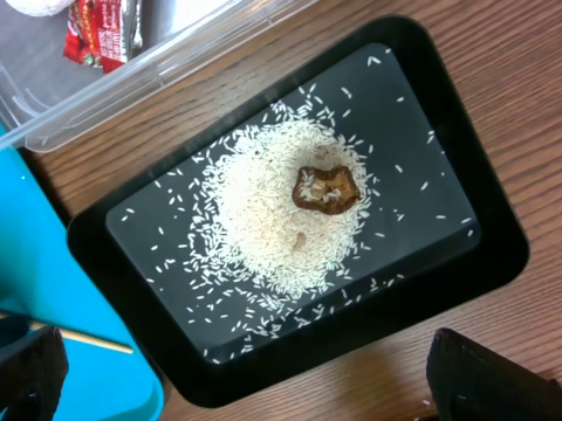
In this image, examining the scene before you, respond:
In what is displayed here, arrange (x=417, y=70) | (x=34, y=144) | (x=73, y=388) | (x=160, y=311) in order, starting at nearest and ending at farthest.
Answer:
(x=417, y=70) < (x=34, y=144) < (x=160, y=311) < (x=73, y=388)

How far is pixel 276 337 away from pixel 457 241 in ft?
0.53

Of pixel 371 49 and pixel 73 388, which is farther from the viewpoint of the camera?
pixel 73 388

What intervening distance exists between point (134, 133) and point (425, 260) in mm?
240

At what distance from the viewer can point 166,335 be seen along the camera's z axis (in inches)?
12.27

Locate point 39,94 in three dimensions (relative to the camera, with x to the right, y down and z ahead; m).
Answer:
(-0.179, -0.087, 0.264)

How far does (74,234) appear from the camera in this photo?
10.44 inches

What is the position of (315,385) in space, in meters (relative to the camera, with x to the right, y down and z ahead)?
(0.030, 0.154, 0.338)

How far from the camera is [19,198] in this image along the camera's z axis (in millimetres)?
290

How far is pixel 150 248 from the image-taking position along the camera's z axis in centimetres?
30.0

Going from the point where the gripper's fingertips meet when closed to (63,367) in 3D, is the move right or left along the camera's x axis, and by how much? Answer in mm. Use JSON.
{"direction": "left", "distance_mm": 46}

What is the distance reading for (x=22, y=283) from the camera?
314mm

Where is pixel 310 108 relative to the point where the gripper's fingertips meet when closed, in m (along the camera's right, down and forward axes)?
(0.029, -0.105, 0.170)

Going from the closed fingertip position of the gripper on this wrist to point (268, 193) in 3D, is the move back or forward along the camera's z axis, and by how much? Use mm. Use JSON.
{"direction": "forward", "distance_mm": 188}

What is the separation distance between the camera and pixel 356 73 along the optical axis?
258 millimetres

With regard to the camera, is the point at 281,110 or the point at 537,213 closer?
the point at 281,110

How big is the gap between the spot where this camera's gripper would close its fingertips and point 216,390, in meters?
0.26

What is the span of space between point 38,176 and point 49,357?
10.08 inches

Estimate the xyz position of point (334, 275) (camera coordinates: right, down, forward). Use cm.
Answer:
(4.1, 5.1, 30.2)

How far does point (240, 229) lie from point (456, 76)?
182 mm

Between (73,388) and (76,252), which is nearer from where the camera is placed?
(76,252)

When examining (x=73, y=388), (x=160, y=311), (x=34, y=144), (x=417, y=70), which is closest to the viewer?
(x=417, y=70)

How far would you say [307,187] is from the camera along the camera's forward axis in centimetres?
25.9

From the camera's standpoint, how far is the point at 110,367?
338mm

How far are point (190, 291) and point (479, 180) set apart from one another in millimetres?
229

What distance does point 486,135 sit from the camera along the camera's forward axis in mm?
272

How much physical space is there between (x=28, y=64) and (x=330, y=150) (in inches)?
8.97
